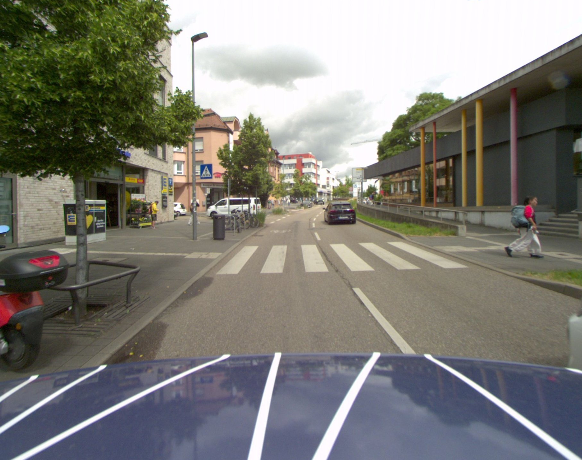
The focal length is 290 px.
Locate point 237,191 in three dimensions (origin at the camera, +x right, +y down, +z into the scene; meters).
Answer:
(-3.49, -2.51, 18.43)

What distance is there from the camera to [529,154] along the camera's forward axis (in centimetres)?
1309

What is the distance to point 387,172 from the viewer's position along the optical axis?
92.5 feet

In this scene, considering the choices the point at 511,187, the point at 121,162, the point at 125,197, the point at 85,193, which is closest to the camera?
the point at 121,162

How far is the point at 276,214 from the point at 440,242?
22.7 meters

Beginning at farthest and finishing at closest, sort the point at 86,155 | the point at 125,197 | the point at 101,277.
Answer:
the point at 125,197 → the point at 101,277 → the point at 86,155

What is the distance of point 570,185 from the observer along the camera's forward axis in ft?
39.0

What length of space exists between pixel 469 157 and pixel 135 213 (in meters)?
19.4

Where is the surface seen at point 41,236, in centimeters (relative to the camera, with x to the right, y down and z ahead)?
(-856, 20, 964)

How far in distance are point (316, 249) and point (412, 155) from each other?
54.8 feet

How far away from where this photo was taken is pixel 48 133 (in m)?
2.83

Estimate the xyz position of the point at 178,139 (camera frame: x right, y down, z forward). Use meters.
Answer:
(-2.15, -1.72, 5.32)

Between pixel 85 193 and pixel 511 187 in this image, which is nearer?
pixel 85 193

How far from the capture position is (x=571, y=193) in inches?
469

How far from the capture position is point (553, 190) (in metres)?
12.1

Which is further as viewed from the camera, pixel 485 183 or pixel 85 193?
pixel 485 183

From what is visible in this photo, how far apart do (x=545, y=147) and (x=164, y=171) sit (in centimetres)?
2084

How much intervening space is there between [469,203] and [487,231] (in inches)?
173

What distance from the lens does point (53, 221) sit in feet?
33.3

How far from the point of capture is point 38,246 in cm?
953

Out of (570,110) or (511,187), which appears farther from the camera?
(511,187)

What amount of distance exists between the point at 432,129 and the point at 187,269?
19638mm

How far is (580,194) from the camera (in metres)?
9.64
